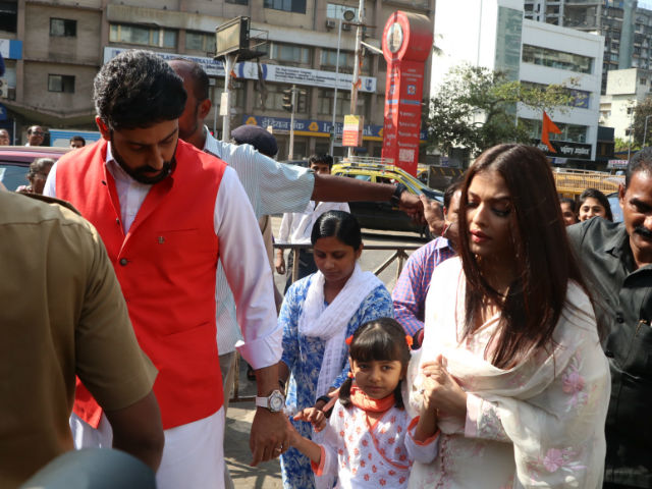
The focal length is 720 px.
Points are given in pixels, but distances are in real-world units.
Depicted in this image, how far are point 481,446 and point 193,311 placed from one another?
988 mm

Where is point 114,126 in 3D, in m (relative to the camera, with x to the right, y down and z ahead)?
(-0.64, -0.35, 2.16)

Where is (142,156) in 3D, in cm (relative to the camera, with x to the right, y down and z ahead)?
(-57, -27, 221)

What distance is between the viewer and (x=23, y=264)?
4.24 ft

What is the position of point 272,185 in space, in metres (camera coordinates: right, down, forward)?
(-0.25, -0.27, 3.29)

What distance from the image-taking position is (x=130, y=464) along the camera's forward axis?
679mm

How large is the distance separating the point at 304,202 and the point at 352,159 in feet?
79.5

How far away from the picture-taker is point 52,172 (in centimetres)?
238

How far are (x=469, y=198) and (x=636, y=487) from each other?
1.14 metres

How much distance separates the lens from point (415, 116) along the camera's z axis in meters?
31.4

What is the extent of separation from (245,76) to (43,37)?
10.8 metres

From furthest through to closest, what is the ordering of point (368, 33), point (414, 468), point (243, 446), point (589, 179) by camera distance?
point (368, 33), point (589, 179), point (243, 446), point (414, 468)

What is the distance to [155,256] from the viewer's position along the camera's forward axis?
220cm

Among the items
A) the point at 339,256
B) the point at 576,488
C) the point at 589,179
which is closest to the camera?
the point at 576,488

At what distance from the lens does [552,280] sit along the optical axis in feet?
6.79

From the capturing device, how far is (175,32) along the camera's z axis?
4012 cm

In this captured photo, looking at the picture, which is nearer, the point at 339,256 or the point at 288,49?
the point at 339,256

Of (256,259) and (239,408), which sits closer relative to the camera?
(256,259)

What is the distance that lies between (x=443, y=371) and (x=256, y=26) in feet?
137

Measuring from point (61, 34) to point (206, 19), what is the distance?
7.72 m

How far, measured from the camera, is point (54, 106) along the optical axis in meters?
37.4

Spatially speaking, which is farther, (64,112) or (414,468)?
(64,112)

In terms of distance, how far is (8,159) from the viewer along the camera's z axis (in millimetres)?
5457
